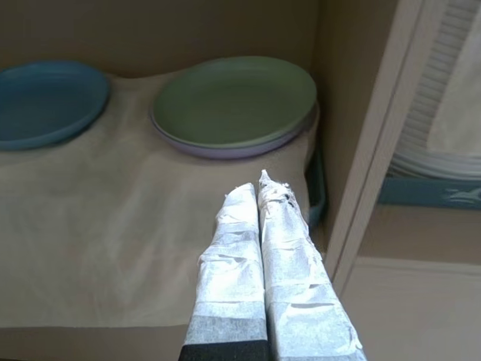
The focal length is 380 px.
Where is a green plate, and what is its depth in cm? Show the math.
Position in the image: (241, 99)
Opposite edges: (152, 112), (315, 92)
Apparent size = √((315 - 152)² + (112 - 92)²) = 164 px
Real size ≈ 19.7 cm
Distance from the camera = focal length × real size / apparent size = 380 × 19.7 / 164 = 45.6 cm
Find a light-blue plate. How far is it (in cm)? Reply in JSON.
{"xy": [29, 106], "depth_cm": 52.1}
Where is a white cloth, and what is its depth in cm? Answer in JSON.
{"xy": [45, 237], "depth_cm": 43.5}
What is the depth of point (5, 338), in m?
0.65
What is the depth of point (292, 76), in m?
0.48
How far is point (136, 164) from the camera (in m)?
0.43
